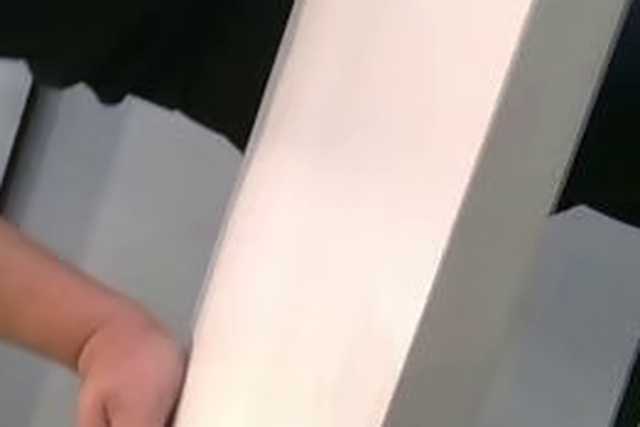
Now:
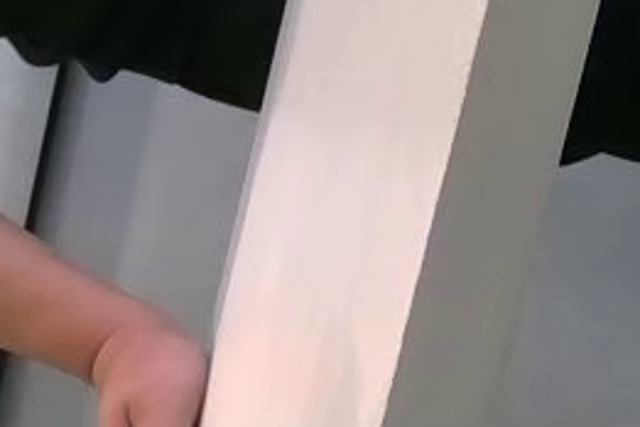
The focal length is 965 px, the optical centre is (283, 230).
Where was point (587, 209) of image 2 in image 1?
[533, 278]
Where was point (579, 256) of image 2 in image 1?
[523, 323]
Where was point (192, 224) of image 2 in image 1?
[147, 264]
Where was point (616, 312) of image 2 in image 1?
[555, 380]
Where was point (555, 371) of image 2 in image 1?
out of view
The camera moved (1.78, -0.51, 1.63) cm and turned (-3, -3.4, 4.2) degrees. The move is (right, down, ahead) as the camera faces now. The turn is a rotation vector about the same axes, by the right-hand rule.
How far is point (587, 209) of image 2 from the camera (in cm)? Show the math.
Match in image 1: (533, 278)
Lens distortion: small
With the camera's turn undone = (533, 278) rotated by (3, 3.4, -4.2) degrees = (596, 207)
Parallax in x = 596 - 587 = 9 px, too small to triangulate
Depth ≈ 141.1 cm
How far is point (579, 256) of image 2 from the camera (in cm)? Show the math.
Match in image 1: (523, 323)
Lens distortion: small
With the camera's turn undone = (523, 323) rotated by (3, 3.4, -4.2) degrees = (588, 253)
Parallax in x = 588 - 579 = 9 px, too small to triangulate
Depth ≈ 142.0 cm
